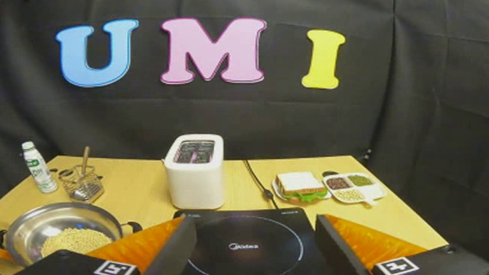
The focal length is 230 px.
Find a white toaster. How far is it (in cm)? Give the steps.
Position in the image: (195, 172)
Endpoints: (166, 172), (224, 171)
Apparent size = √((224 − 166)² + (172 − 171)²) = 58 px
Actual size ≈ 12.0 cm
Distance from the camera = focal length × actual size / apparent size = 230 × 12.0 / 58 = 47.6 cm
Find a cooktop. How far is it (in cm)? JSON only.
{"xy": [244, 260], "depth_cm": 32.4}
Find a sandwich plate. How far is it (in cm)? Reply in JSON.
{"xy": [302, 186], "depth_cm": 54.7}
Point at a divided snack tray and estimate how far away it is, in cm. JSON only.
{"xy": [355, 186], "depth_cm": 58.1}
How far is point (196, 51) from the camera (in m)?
0.653
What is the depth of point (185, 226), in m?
0.129
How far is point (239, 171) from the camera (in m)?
0.708
